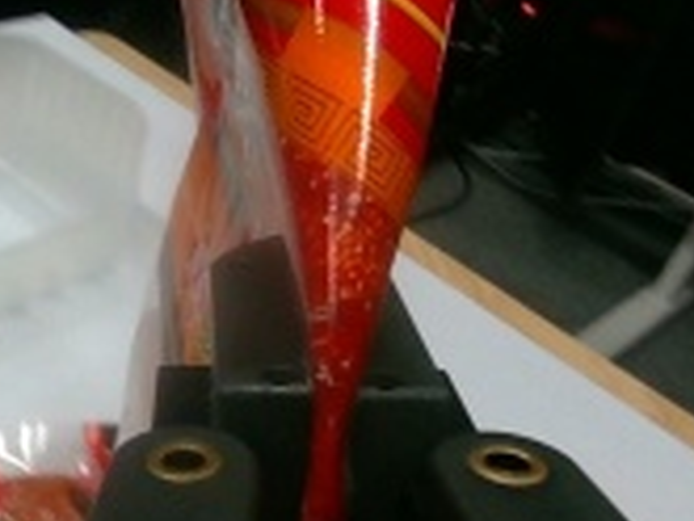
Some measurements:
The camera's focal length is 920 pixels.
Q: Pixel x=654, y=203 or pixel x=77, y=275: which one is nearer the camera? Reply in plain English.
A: Pixel x=77, y=275 is closer to the camera.
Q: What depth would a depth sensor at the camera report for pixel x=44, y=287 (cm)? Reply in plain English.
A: About 47.2 cm from the camera.
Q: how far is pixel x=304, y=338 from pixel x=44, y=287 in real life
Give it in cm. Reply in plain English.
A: Somewhere around 41.8 cm.
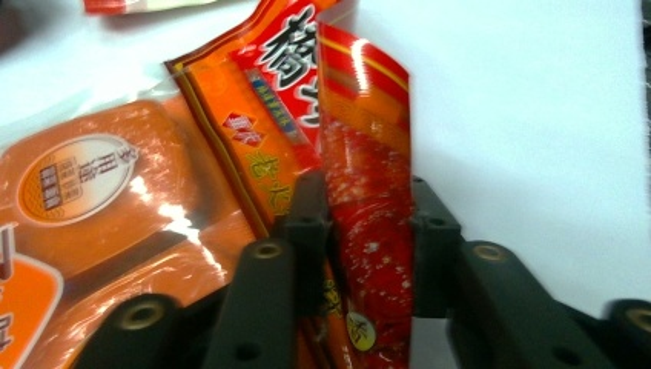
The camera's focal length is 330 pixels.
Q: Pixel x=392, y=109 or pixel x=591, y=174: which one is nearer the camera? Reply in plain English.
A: Pixel x=392, y=109 is closer to the camera.
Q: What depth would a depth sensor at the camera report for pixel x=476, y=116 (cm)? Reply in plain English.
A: About 13.4 cm from the camera.
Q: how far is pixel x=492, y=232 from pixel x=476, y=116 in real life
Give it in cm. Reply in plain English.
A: Somewhere around 5.0 cm.
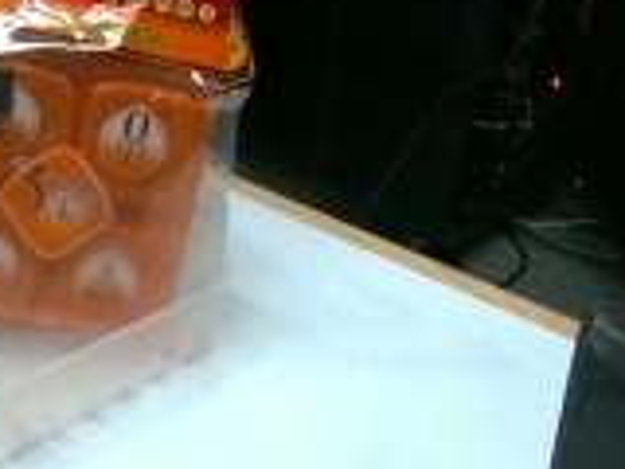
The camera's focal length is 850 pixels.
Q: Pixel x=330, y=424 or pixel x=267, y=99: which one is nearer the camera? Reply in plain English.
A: Pixel x=330, y=424 is closer to the camera.
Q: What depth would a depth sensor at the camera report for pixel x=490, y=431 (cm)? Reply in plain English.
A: About 47.0 cm from the camera.
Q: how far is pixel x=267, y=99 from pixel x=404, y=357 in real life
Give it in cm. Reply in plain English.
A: Somewhere around 130.3 cm.
